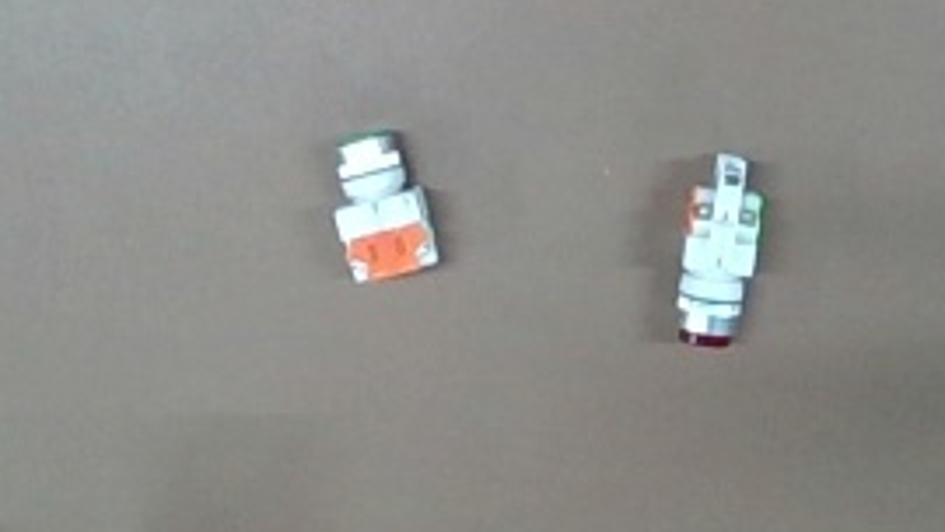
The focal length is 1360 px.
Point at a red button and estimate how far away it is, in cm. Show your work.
Location: (722, 250)
Edge pixels: (708, 346), (732, 155)
Span in pixels = sqrt((732 - 708)^2 + (346 - 155)^2) = 193 px
Physical span: about 8.4 cm
Depth = focal length * physical span / span in pixels = 1360 * 8.4 / 193 = 59.2 cm
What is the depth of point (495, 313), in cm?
62.2
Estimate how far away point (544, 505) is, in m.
0.629
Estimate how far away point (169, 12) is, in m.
0.611
